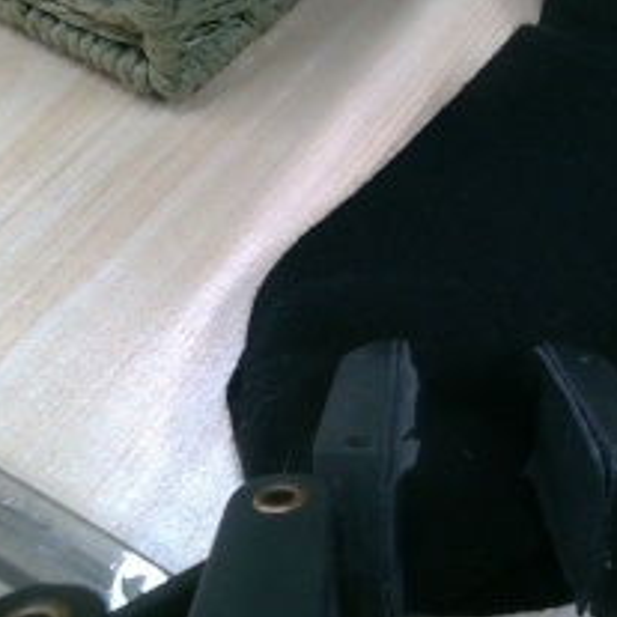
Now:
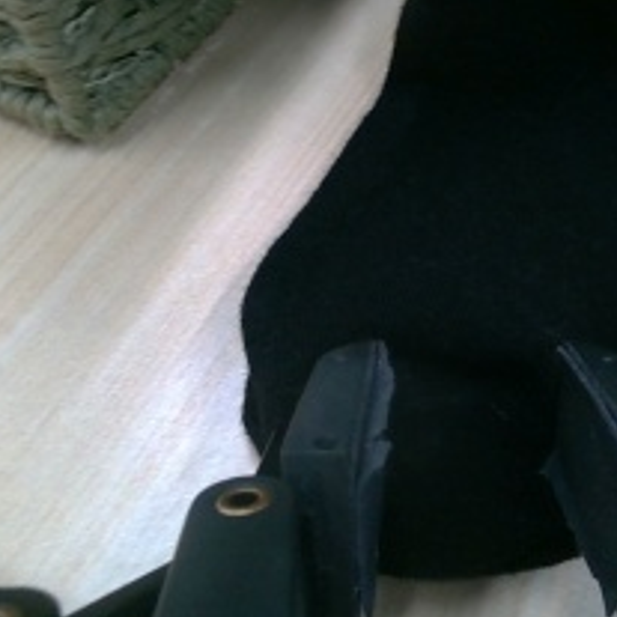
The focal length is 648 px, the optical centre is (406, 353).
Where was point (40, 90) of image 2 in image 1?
[132, 46]
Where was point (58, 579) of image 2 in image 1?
[134, 518]
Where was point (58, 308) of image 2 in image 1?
[138, 258]
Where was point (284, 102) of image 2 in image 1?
[359, 82]
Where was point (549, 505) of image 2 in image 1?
on the gripper
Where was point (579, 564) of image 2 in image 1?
out of view
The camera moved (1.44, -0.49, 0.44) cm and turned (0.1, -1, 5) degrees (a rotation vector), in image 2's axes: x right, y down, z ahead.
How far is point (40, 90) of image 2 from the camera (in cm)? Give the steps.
Same point in image 1: (132, 46)
Lens distortion: small
Corrected for the turn = (132, 46) rotated by (-0.1, 1, -5) degrees = (120, 74)
Disparity in x = 120 - 40 = 80 px
Pixels from centre = 120 - 406 = -286 px
Depth = (focal length * move right - pixels from centre * move ahead) / disparity = (648 * 1.44 - (-286) * 0.44) / 80 = (933.12 - (-125.84)) / 80 = 1058.96 / 80 = 13.2 cm
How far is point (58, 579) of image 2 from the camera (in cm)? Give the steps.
Same point in image 1: (134, 518)
Lens distortion: small
Corrected for the turn = (134, 518) rotated by (-0.1, 1, -5) degrees = (162, 541)
Disparity in x = 162 - 58 = 104 px
Pixels from centre = 162 - 406 = -244 px
Depth = (focal length * move right - pixels from centre * move ahead) / disparity = (648 * 1.44 - (-244) * 0.44) / 104 = (933.12 - (-107.36)) / 104 = 1040.48 / 104 = 10.0 cm
